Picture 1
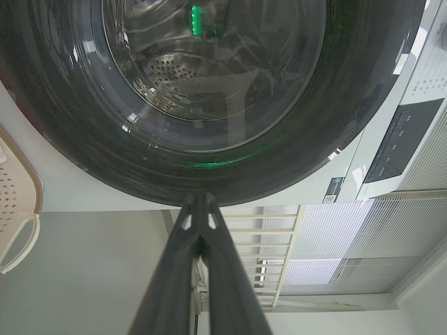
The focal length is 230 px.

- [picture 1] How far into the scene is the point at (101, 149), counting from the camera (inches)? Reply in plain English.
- Its depth is about 12.7 inches.
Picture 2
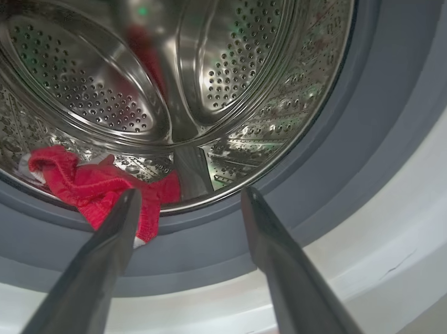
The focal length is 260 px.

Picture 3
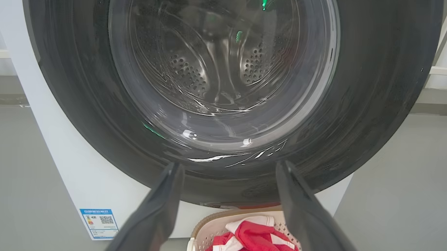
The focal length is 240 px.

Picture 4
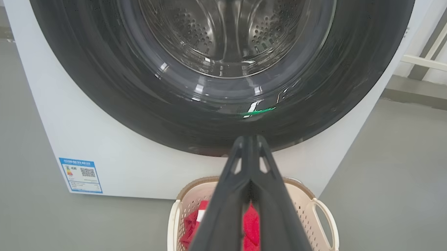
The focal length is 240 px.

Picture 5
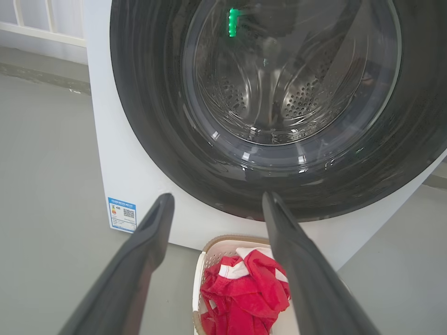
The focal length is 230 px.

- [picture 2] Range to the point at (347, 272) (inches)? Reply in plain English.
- Close to 9.6 inches.
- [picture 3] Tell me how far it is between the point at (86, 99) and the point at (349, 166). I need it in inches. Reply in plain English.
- Looks like 16.1 inches.
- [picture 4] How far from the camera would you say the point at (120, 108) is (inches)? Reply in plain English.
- I'd say 15.0 inches.
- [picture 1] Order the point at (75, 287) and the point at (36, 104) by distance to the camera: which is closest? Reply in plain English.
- Closer: the point at (36, 104)
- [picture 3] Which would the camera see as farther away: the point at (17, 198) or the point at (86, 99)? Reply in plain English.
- The point at (17, 198) is more distant.
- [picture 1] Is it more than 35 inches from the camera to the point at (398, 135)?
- No.
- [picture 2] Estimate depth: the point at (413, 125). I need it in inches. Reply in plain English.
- It's 5.8 inches away.
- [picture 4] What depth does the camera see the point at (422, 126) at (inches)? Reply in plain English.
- I'd say 40.7 inches.
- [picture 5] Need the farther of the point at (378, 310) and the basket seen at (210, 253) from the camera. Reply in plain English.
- It's the point at (378, 310).
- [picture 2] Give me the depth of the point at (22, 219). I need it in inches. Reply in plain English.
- Approximately 7.2 inches.
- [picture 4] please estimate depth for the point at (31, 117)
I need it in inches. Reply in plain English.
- 30.7 inches or so.
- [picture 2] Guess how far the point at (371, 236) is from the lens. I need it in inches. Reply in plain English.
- Roughly 8.7 inches.
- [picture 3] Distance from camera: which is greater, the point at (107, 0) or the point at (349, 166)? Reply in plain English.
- I'd go with the point at (349, 166).
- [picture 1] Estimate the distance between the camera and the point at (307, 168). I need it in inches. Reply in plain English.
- I'd say 13.7 inches.
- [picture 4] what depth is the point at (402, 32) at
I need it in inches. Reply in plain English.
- Depth: 11.2 inches.
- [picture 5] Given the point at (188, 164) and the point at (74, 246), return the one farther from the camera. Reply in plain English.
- That would be the point at (74, 246).
